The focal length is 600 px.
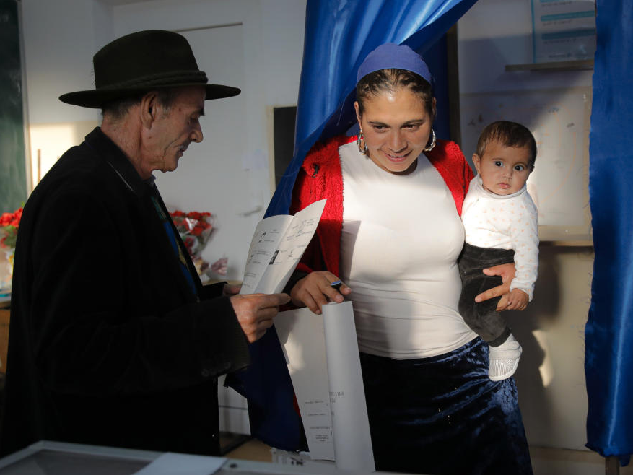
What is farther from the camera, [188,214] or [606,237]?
[188,214]

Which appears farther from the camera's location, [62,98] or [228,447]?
[228,447]

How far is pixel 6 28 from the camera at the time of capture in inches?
145

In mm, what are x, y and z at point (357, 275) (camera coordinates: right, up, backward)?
(97, -89, -1421)

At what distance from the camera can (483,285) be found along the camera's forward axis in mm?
1439

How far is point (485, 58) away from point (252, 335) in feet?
6.42

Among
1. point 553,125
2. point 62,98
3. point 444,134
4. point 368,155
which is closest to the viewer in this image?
point 62,98

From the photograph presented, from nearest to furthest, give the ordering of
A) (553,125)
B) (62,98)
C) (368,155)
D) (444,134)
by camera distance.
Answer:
(62,98) → (368,155) → (444,134) → (553,125)

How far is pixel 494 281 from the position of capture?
1.44 meters

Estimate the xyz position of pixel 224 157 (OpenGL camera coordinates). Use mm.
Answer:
(-521, 450, -3405)

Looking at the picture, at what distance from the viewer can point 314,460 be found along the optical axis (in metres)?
1.38

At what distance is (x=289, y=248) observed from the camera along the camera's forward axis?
117 cm

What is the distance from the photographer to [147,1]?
3.53 m

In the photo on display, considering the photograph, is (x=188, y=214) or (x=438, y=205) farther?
(x=188, y=214)

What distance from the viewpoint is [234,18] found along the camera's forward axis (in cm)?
332

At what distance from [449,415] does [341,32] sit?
3.23ft

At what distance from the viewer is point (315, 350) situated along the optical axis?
1.26 metres

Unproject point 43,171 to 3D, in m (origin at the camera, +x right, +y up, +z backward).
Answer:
(-1.75, 0.42, -3.87)

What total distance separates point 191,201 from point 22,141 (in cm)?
123

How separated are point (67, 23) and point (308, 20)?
2604mm

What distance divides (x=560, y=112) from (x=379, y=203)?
146cm

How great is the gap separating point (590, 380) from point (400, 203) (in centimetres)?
65

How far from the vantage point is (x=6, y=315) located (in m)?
3.17
